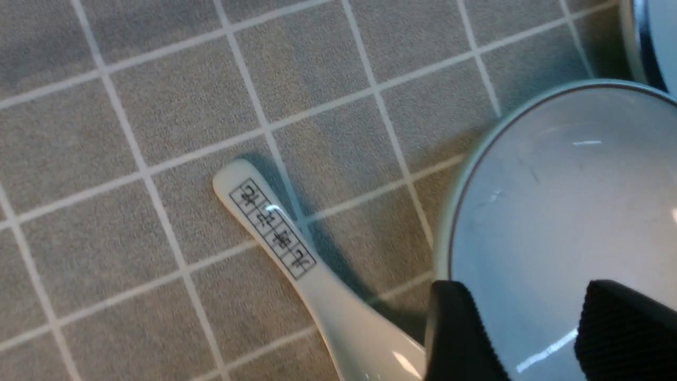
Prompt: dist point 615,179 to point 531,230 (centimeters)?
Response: 4.6

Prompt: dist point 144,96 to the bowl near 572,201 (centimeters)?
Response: 17.7

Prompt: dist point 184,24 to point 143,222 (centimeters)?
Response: 7.4

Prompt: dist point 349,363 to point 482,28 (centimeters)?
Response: 14.5

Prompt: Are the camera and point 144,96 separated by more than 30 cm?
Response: No

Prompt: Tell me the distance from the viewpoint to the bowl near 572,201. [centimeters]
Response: 20.6

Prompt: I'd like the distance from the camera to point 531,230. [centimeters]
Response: 20.2

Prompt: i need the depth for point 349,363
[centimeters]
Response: 18.0

